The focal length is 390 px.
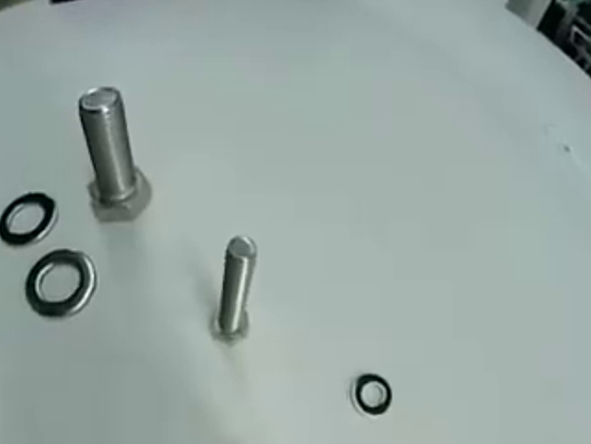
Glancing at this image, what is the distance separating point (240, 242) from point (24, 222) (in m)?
0.138

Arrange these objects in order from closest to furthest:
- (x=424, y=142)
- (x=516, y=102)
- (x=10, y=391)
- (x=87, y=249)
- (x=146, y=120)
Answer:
(x=10, y=391) → (x=87, y=249) → (x=146, y=120) → (x=424, y=142) → (x=516, y=102)

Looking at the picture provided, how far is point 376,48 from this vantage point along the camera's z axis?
0.373 m

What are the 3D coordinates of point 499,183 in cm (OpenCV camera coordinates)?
(16.1, -3.7, 27.8)

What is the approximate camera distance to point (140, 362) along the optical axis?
0.143m

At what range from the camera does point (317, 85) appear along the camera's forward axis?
0.296 m

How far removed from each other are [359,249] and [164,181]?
0.110m

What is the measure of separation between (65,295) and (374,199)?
174 millimetres

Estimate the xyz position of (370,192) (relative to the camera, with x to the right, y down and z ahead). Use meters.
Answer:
(0.045, -0.018, 0.232)

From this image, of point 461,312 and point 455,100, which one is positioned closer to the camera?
point 461,312

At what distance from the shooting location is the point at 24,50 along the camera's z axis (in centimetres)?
29.0

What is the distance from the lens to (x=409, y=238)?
0.216 m

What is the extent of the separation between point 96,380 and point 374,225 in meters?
0.161

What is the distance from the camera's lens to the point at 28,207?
179 mm

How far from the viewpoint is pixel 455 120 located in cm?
31.7

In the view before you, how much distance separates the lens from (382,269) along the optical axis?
0.652ft

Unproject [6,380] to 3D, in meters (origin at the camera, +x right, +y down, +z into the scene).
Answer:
(-0.122, 0.064, 0.122)

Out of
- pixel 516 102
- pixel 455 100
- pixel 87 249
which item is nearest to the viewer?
pixel 87 249

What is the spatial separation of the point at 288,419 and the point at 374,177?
0.153 meters

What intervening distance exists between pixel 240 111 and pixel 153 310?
15.1cm

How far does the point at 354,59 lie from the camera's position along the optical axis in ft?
1.121

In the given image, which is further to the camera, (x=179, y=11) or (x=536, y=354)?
(x=179, y=11)

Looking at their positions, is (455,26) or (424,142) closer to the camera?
(424,142)
